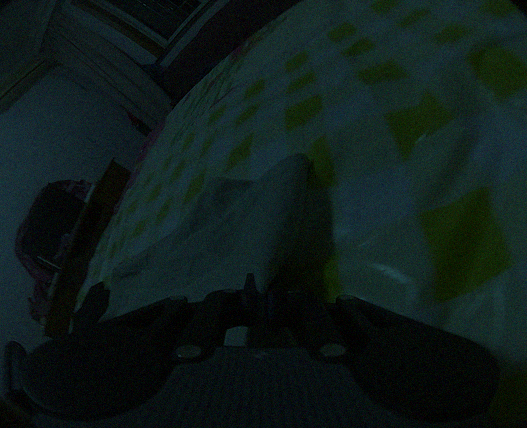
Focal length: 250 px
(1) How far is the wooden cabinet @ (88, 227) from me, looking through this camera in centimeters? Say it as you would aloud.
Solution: One hundred forty-seven centimetres
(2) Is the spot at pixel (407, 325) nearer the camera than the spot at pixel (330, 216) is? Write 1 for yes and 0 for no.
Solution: 1
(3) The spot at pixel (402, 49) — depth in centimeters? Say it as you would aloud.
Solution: Twenty-one centimetres
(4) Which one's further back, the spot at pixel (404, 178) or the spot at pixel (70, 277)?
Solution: The spot at pixel (70, 277)
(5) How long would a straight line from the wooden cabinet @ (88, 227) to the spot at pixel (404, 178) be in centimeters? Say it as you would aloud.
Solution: One hundred eighty-nine centimetres
